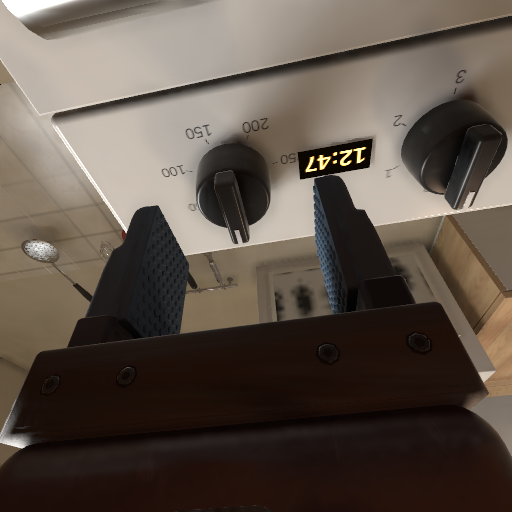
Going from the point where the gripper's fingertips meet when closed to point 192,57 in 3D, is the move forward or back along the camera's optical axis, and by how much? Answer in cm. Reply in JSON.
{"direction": "back", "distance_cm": 1.8}

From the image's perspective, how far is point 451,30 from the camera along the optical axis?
0.118m

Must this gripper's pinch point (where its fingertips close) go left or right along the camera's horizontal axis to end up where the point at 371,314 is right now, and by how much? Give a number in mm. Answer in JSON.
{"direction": "right", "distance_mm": 30}

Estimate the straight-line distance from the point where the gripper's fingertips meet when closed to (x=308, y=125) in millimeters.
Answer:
57

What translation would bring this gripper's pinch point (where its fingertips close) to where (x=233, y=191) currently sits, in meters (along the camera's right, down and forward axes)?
(-0.004, -0.014, -0.004)

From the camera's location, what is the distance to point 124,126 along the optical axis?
5.39 inches

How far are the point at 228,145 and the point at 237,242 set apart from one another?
46 mm

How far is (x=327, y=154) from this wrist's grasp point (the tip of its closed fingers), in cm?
5.9

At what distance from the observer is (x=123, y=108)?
0.431 ft

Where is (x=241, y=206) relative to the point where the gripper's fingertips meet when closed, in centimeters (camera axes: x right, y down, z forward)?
(-0.1, -0.9, 0.5)

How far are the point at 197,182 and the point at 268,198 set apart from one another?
0.034 meters

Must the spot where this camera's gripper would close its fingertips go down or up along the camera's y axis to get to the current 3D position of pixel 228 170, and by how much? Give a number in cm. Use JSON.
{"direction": "up", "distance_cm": 2.4}

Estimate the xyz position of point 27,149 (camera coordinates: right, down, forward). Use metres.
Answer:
(-0.573, -0.267, 0.759)

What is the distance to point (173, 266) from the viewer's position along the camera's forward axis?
0.124 metres

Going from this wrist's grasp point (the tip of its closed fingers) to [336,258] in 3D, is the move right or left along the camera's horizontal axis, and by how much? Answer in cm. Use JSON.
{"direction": "right", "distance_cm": 2.9}

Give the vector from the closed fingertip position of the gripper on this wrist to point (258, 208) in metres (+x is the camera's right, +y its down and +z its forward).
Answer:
(0.006, -0.010, 0.016)

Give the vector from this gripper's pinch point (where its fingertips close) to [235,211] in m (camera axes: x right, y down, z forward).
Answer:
(-0.004, -0.007, 0.003)

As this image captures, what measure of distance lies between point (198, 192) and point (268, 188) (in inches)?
1.27

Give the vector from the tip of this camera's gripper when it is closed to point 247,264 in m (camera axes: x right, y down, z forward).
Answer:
(-0.026, 0.044, 0.994)

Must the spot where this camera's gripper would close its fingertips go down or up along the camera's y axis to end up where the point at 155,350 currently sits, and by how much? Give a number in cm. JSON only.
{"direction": "down", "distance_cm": 3.4}
